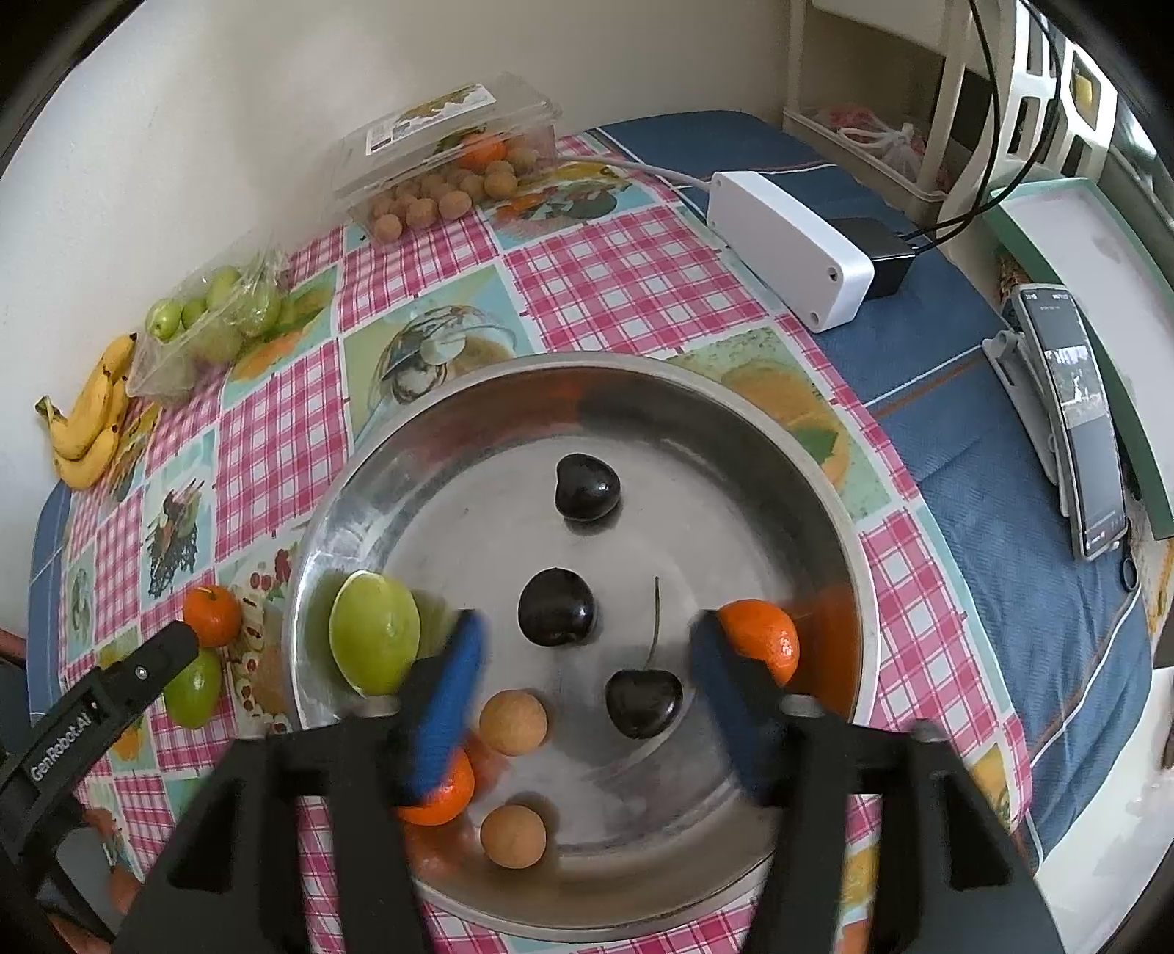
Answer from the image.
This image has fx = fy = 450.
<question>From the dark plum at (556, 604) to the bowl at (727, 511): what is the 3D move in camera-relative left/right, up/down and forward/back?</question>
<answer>3 in to the right / 1 in up / 1 in forward.</answer>
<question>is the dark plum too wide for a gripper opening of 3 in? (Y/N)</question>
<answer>N.</answer>
